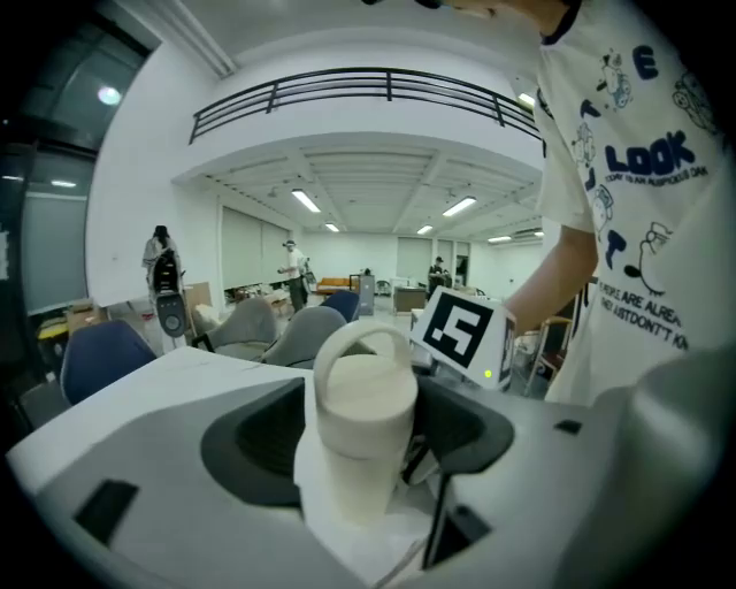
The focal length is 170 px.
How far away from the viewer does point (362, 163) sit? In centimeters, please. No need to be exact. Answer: 234 cm
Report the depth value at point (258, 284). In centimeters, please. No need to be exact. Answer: 417 cm
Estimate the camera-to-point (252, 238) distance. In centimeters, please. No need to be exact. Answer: 386 cm
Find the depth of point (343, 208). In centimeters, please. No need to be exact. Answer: 457 cm
